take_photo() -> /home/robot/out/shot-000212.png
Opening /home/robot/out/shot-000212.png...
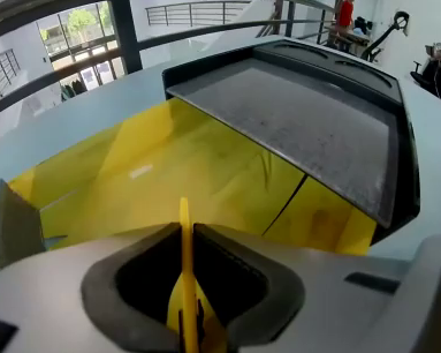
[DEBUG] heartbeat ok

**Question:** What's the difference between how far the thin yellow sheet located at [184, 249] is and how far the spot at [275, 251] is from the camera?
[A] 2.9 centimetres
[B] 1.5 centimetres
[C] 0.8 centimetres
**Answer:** [A] 2.9 centimetres

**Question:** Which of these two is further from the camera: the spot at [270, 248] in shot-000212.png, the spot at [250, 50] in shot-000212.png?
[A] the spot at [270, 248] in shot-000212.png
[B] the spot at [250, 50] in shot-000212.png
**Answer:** [B] the spot at [250, 50] in shot-000212.png

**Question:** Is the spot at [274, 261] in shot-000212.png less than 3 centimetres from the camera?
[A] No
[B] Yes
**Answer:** [A] No

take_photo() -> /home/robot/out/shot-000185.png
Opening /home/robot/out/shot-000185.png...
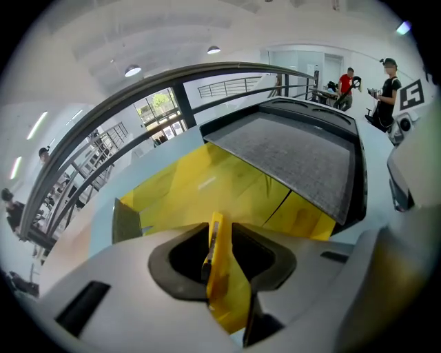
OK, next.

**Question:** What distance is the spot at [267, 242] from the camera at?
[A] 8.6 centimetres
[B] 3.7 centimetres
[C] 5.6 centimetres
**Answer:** [C] 5.6 centimetres

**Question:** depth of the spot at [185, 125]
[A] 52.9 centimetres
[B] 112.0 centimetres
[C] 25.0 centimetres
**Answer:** [A] 52.9 centimetres

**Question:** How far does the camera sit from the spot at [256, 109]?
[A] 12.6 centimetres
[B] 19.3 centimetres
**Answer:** [B] 19.3 centimetres

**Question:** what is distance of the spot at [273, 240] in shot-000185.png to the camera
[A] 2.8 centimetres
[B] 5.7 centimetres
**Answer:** [B] 5.7 centimetres

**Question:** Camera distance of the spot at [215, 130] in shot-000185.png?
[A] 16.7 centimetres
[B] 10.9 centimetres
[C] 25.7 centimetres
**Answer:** [A] 16.7 centimetres

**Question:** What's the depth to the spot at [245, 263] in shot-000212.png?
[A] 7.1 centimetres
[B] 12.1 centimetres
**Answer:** [A] 7.1 centimetres

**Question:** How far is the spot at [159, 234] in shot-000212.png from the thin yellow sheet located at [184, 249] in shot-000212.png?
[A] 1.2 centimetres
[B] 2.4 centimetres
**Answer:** [B] 2.4 centimetres

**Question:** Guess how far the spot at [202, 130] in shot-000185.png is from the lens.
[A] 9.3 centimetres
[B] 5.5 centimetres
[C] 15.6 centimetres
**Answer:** [C] 15.6 centimetres

